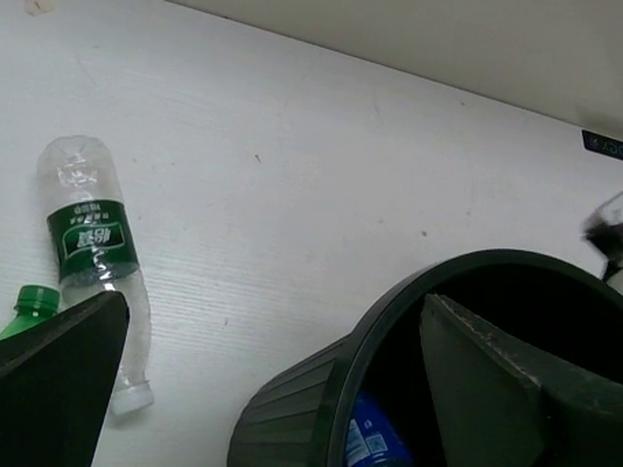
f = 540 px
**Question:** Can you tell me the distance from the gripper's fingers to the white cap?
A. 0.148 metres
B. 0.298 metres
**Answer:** B. 0.298 metres

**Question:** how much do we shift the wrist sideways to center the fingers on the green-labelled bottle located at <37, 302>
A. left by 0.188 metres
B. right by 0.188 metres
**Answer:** A. left by 0.188 metres

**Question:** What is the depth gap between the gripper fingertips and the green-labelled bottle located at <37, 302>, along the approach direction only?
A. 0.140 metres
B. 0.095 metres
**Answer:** A. 0.140 metres

